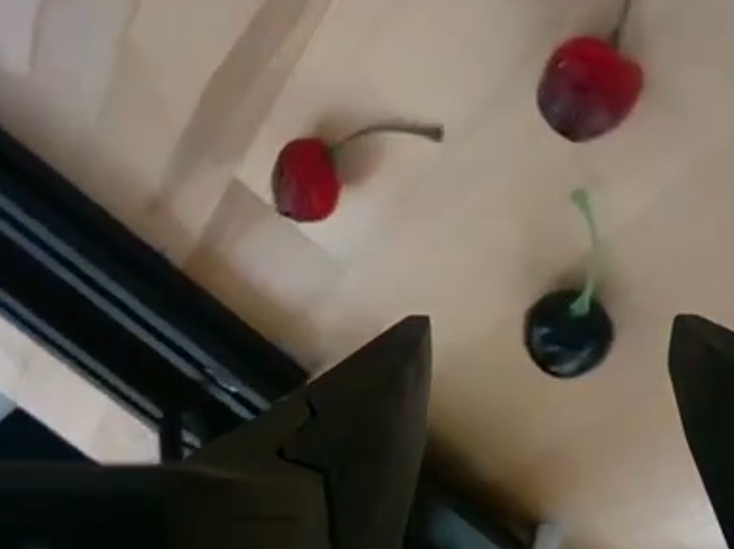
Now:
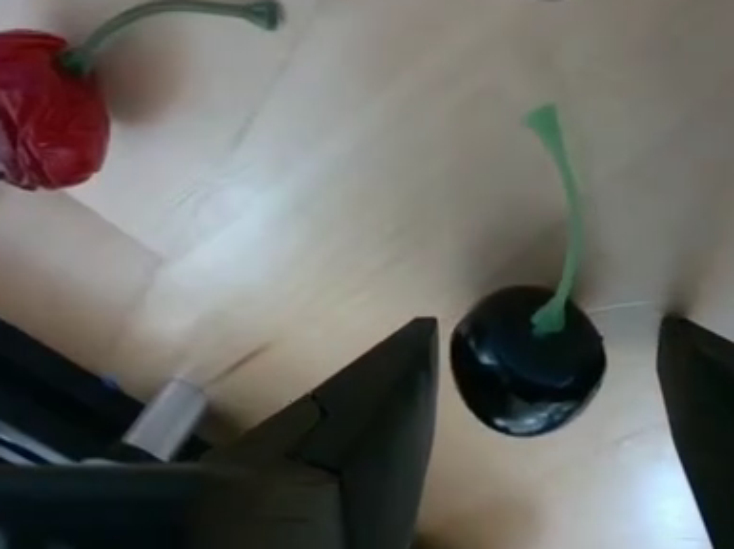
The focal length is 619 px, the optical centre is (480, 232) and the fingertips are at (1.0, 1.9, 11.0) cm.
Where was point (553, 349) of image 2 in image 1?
[581, 324]
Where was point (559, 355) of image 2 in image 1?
[585, 328]
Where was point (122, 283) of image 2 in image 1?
[314, 285]
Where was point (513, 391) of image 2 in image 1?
[558, 350]
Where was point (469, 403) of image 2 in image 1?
[531, 358]
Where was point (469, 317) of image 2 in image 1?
[529, 309]
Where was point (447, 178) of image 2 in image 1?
[520, 229]
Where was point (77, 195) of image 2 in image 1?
[302, 228]
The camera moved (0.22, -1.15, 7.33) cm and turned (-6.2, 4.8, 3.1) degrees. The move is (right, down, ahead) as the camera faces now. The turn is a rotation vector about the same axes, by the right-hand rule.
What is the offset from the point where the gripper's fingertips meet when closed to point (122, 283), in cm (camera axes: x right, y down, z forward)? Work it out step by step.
Match in image 1: (314, 285)
Lens distortion: small
With the camera's turn undone = (314, 285) rotated by (6.2, -4.8, -3.1) degrees = (259, 229)
Parallax in x = 259 - 122 = 137 px
Pixels from centre = 259 - 480 = -221 px
Depth = (focal length * move right - pixels from centre * move ahead) / parallax = (619 * 0.22 - (-221) * 7.33) / 137 = (136.18 - (-1619.93)) / 137 = 1756.11 / 137 = 12.8 cm
Right of the camera = (x - centre x) * depth / focal length = (122 - 480) * 12.8 / 619 = -7.4 cm
Down from the camera = (y - centre y) * depth / focal length = (283 - 232) * 12.8 / 619 = 1.1 cm
Offset = (right, down, depth) - fingertips = (-7.4, 1.1, 12.8) - (1.0, 1.9, 11.0) = (-8.4, -0.8, 1.8) cm
Would closing now pinch that exact spot? no
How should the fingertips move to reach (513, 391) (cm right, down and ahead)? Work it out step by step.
Match in image 1: (558, 350)
Lens distortion: small
With the camera's turn undone = (558, 350) rotated by (6.2, -4.8, -3.1) degrees = (509, 278)
Parallax in y = 278 - 391 = -113 px
Pixels from centre = 278 - 232 = 46 px
Depth = (focal length * move down - pixels from centre * move ahead) / parallax = (619 * (-1.15) - 46 * 7.33) / (-113) = (-711.85 - 337.18) / (-113) = -1049.03 / (-113) = 9.3 cm
Right of the camera = (x - centre x) * depth / focal length = (513 - 480) * 9.3 / 619 = 0.5 cm
Down from the camera = (y - centre y) * depth / focal length = (391 - 232) * 9.3 / 619 = 2.4 cm
Offset = (right, down, depth) - fingertips = (0.5, 2.4, 9.3) - (1.0, 1.9, 11.0) = (-0.5, 0.5, -1.7) cm
Would closing now pinch that exact spot? yes
